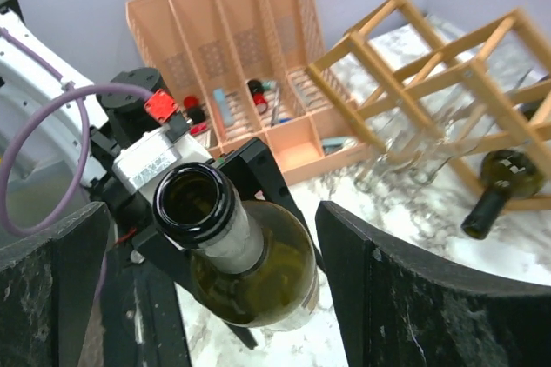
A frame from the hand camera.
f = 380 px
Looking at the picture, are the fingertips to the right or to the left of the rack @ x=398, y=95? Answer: left
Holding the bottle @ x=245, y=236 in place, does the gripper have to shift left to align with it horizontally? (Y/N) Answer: N
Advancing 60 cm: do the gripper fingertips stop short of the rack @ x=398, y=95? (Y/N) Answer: N
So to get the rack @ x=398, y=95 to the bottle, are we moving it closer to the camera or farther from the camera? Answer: closer
